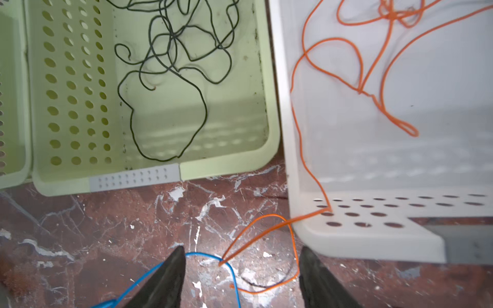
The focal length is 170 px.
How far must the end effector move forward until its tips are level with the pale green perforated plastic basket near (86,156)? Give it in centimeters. About 10.0cm.
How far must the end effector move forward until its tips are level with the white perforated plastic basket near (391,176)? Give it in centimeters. About 6.6cm.
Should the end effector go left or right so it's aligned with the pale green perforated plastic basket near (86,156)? Left.
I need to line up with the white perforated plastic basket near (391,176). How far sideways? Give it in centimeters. Right 13.0cm.
